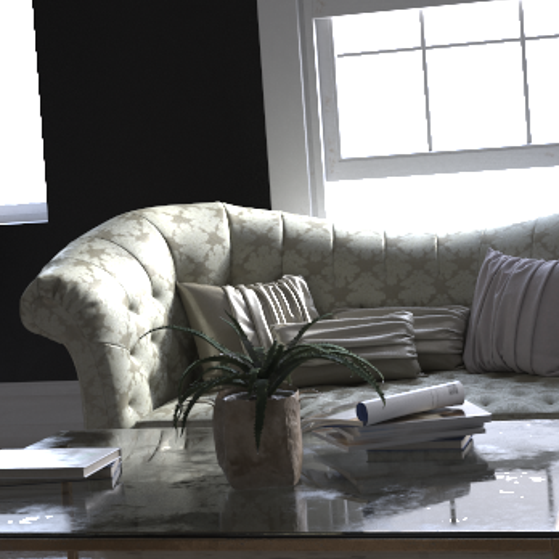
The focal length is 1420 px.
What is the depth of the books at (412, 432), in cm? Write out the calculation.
Opposite edges: (326, 436), (487, 419)
True size ≈ 38.8 cm
Apparent size = √((487 - 326)² + (436 - 419)²) = 162 px
Depth = focal length · true size / apparent size = 1420 · 38.8 / 162 = 340.1 cm
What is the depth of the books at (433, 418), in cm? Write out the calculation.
Opposite edges: (360, 429), (489, 412)
True size ≈ 31.1 cm
Apparent size = √((489 - 360)² + (429 - 412)²) = 130 px
Depth = focal length · true size / apparent size = 1420 · 31.1 / 130 = 339.7 cm
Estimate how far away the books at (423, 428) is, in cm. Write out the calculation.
Opposite edges: (351, 435), (490, 419)
True size ≈ 33.3 cm
Apparent size = √((490 - 351)² + (435 - 419)²) = 140 px
Depth = focal length · true size / apparent size = 1420 · 33.3 / 140 = 337.8 cm
